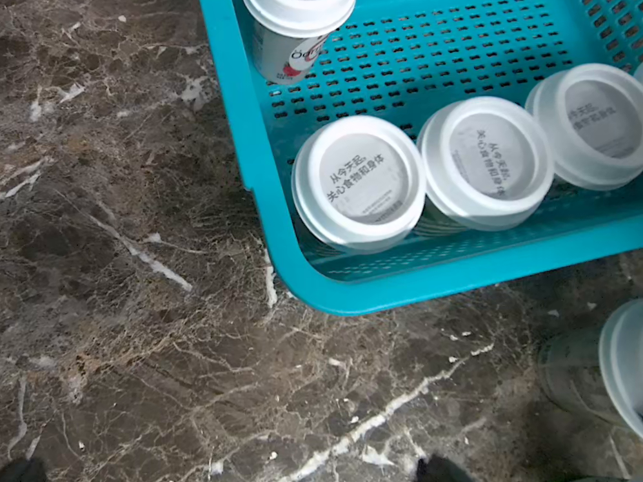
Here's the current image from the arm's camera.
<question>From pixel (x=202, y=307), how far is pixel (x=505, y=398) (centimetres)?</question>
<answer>20.2cm</answer>
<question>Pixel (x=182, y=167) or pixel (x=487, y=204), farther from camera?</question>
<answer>pixel (x=182, y=167)</answer>
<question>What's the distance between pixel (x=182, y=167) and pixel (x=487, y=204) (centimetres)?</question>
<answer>19.1cm</answer>
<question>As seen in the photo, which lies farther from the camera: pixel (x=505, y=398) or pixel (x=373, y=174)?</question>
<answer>pixel (x=505, y=398)</answer>
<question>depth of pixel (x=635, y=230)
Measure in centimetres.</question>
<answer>23.5cm</answer>
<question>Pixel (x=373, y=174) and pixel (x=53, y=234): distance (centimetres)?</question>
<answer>20.7cm</answer>
